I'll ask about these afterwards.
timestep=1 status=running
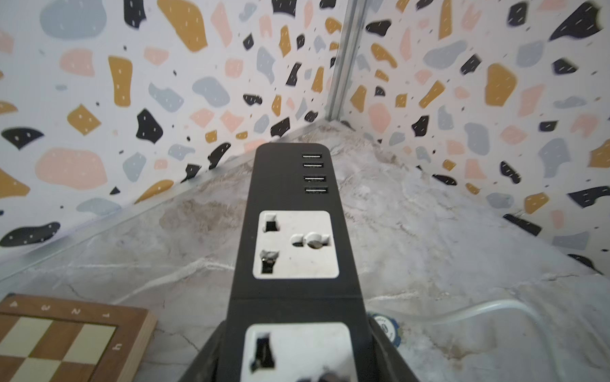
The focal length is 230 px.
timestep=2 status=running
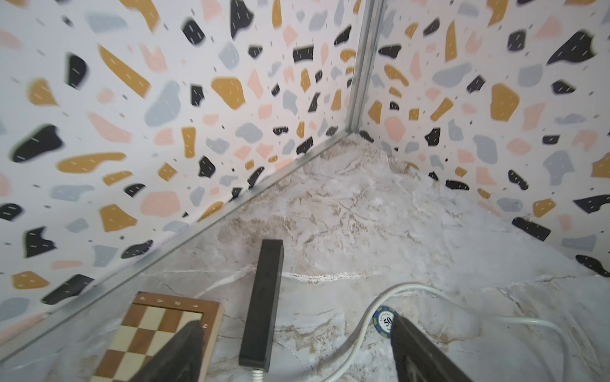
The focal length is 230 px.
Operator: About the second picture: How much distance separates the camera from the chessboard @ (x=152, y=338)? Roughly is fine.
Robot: 28 cm
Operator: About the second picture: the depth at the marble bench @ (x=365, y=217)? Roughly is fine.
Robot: 44 cm
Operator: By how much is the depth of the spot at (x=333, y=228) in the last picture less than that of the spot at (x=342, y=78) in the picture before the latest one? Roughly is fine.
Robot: 10 cm
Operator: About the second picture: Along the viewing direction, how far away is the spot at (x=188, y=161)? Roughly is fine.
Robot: 38 cm
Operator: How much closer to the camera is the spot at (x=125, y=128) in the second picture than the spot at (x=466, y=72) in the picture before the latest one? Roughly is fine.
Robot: 10 cm
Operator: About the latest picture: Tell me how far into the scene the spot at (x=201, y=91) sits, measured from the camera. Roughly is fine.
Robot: 34 cm
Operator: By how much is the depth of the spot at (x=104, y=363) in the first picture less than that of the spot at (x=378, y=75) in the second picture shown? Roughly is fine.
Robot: 37 cm
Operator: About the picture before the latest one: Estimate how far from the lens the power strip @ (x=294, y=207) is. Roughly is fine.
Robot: 10 cm
